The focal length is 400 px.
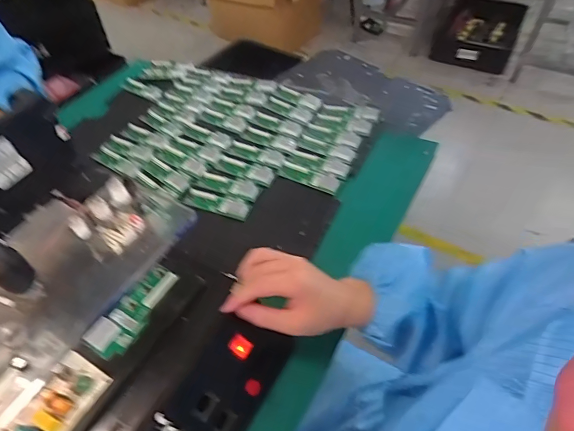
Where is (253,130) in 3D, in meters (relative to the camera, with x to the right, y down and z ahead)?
(-0.061, -0.152, 0.704)

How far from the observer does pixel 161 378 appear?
0.356m

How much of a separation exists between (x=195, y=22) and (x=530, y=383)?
2.856 metres

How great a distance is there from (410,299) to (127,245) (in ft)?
0.869

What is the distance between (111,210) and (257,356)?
0.205 m

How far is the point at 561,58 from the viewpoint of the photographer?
2317 millimetres

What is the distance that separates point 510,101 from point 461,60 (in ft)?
1.322

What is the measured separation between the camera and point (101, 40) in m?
1.807

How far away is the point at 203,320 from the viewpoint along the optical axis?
39.6cm

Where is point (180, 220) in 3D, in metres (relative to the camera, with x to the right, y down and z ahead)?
(-0.094, 0.004, 0.346)

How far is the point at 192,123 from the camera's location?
2.355 ft

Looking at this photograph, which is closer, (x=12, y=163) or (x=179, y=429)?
(x=12, y=163)

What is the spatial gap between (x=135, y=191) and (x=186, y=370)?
17.3 cm

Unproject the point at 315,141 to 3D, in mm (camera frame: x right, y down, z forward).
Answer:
(48, -125, 671)

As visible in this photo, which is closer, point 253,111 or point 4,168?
point 4,168

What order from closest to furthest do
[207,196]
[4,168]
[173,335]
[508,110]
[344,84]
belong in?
[4,168] → [173,335] → [207,196] → [344,84] → [508,110]

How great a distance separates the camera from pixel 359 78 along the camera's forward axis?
1.104 m

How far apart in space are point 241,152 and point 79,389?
1.404 feet

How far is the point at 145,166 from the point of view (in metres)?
0.649

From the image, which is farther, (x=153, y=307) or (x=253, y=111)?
(x=253, y=111)

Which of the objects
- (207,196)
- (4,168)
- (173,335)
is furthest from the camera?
(207,196)

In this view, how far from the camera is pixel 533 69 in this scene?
2.182m

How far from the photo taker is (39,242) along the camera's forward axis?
14.15 inches
